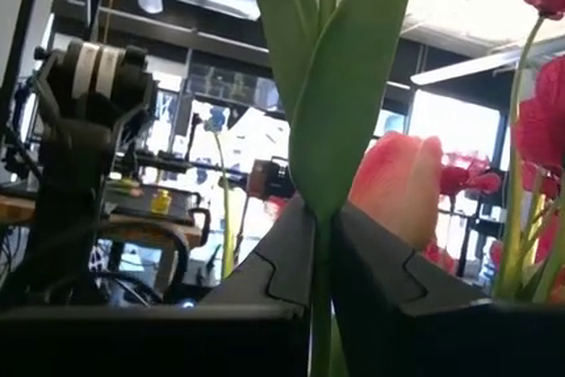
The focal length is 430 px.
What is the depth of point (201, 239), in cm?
153.2
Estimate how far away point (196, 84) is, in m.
4.70
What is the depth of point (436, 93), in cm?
491.2
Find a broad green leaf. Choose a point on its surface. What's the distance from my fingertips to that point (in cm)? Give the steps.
Where the fingertips would meet: at (328, 219), depth ≈ 10.9 cm
Broad green leaf: at (337, 110), depth ≈ 10.0 cm
Forward = object depth - fingertip depth = 10.0 - 10.9 = -0.9 cm
Right of the fingertips ≈ 0.1 cm
Down from the fingertips ≈ -2.7 cm
Distance = √(forward² + right² + down²) = √((-0.9)² + 0.1² + (-2.7)²) = 2.8 cm
